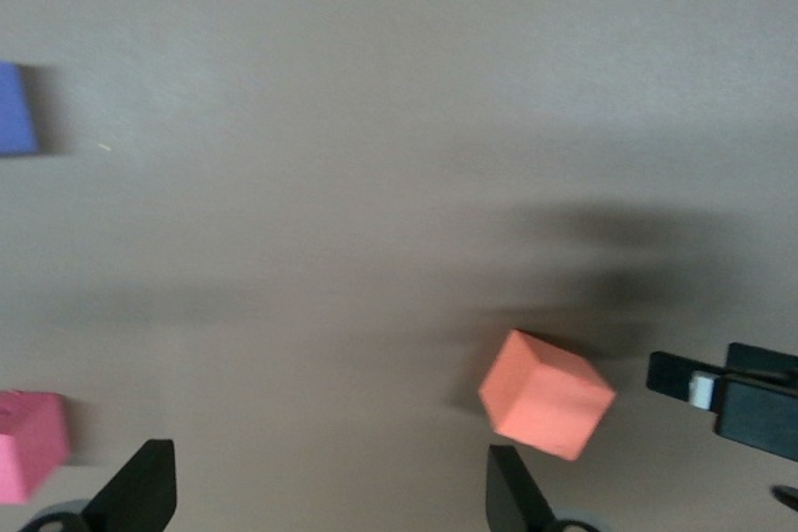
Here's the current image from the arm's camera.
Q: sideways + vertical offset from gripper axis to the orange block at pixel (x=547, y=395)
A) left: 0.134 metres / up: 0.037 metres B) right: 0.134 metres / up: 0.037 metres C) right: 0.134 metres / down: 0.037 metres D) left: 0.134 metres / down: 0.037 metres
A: C)
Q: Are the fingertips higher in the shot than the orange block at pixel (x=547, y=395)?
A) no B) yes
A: A)
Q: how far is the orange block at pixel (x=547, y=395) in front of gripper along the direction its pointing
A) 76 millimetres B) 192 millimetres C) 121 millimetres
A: B)
